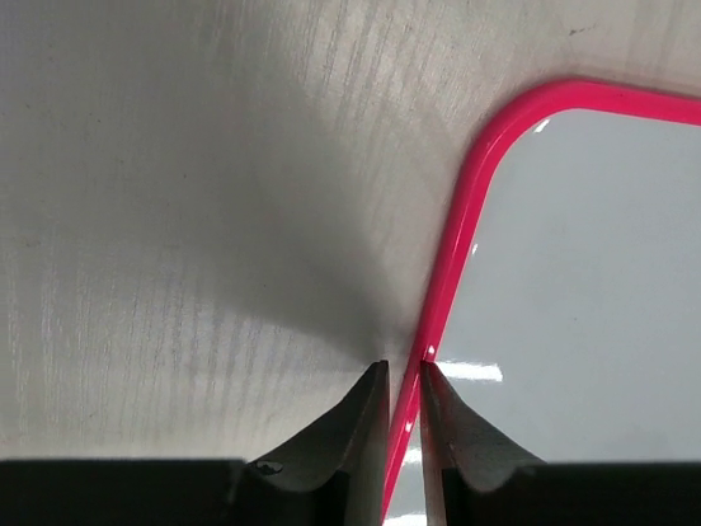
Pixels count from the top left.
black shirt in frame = no
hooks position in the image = not in frame
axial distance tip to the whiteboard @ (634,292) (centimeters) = 3
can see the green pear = no
